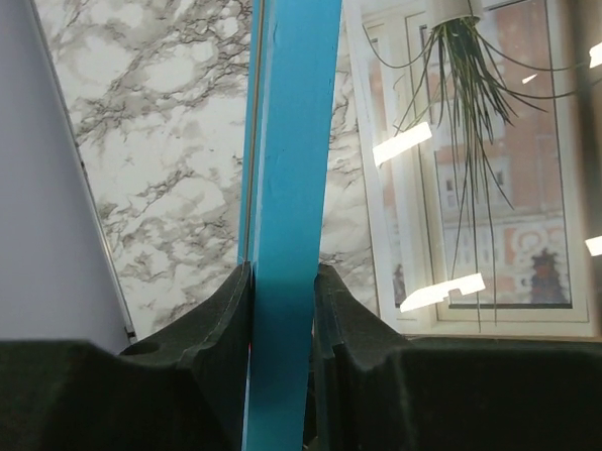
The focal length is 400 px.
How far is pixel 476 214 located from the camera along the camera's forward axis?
1.165 ft

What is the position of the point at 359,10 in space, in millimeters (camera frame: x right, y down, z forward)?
(56, -208, 379)

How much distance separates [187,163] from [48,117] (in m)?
0.29

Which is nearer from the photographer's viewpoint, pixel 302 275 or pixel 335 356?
pixel 335 356

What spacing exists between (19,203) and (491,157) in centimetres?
58.0

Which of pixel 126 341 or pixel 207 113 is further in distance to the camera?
pixel 126 341

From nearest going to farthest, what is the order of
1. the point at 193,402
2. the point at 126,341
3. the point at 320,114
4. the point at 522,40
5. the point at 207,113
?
the point at 193,402
the point at 320,114
the point at 522,40
the point at 207,113
the point at 126,341

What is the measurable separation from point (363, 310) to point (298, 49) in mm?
68

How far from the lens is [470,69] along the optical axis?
1.125ft

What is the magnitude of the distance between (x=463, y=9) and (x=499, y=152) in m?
0.13

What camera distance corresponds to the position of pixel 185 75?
477 mm

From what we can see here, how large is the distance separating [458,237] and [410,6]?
0.711 ft

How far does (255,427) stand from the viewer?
12.4 cm

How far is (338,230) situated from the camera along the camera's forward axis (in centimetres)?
41.6

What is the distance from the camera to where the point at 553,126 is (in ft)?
1.06

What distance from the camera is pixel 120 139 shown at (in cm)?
53.3

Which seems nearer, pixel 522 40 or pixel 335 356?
pixel 335 356

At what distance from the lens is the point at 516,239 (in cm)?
34.4

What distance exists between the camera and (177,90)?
19.06 inches

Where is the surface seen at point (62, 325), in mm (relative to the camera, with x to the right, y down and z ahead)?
(-323, 135, 533)

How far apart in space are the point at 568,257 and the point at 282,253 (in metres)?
0.31

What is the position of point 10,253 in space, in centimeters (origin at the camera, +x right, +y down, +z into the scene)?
(-37.2, 3.6, 50.5)

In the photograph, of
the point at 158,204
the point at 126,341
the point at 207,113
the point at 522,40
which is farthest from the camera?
the point at 126,341
